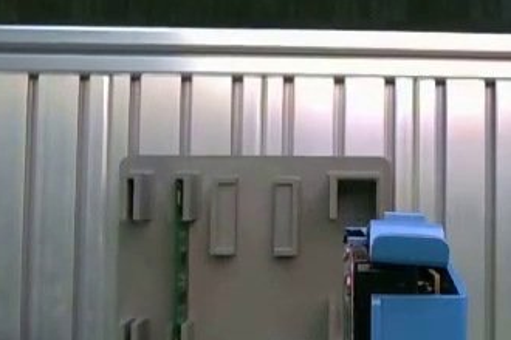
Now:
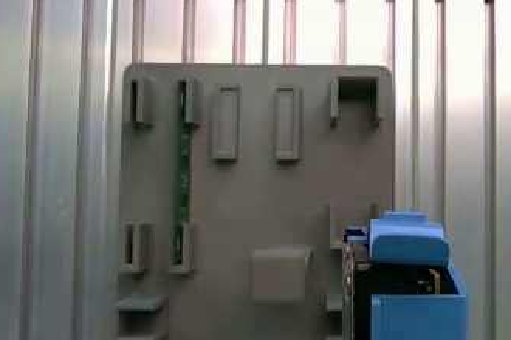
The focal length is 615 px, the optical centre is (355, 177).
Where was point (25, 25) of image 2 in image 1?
[20, 116]
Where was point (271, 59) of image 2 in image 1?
[270, 150]
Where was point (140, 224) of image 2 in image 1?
[137, 322]
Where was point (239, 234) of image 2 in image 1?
[237, 329]
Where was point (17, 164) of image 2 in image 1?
[14, 257]
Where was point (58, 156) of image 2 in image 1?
[54, 249]
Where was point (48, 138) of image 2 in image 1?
[45, 231]
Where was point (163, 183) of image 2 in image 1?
[161, 278]
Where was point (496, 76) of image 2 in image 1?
[497, 165]
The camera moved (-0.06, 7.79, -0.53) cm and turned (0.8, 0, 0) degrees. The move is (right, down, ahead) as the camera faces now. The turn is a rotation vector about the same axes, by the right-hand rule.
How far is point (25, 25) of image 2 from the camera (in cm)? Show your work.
Same point in image 1: (20, 116)
Lens distortion: small
With the camera's turn undone = (20, 116) rotated by (-0.8, 0, 0) degrees = (20, 125)
Parallax in y = 125 - 25 = 100 px
Pixels from centre = 125 - 177 = -52 px
Depth = (focal length · move down - pixels from centre · move ahead) / parallax = (615 · 7.79 - (-52) · (-0.53)) / 100 = (4790.85 - 27.56) / 100 = 4763.29 / 100 = 47.6 cm
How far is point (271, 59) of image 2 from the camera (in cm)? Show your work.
Same point in image 1: (270, 150)
Lens distortion: small
With the camera's turn undone = (270, 150) rotated by (-0.8, 0, 0) degrees = (270, 159)
Parallax in y = 159 - 59 = 100 px
Pixels from centre = 159 - 177 = -18 px
Depth = (focal length · move down - pixels from centre · move ahead) / parallax = (615 · 7.79 - (-18) · (-0.53)) / 100 = (4790.85 - 9.54) / 100 = 4781.31 / 100 = 47.8 cm
